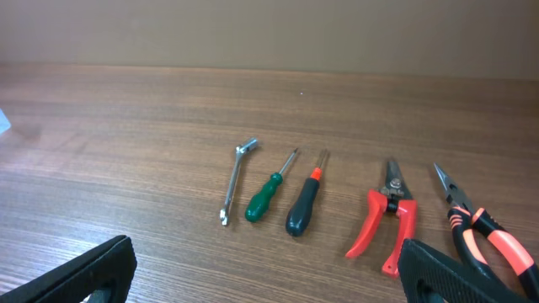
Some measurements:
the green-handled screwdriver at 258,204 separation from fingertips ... 0.200 m.
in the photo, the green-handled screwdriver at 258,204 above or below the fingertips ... Above.
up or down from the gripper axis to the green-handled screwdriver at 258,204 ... Down.
